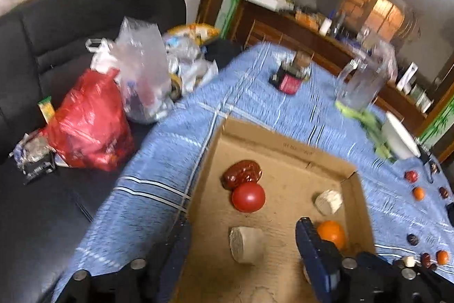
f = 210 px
20 millimeters wide hole, the tomato at x=249, y=197 pass or not
Answer: no
Is the tomato at x=249, y=197 nearer to the camera than the white bowl, or the other way round?
Answer: the tomato
Along the viewing direction, how far away is the red fruit at x=410, y=175 (millimetres)?
Answer: roughly 405 millimeters
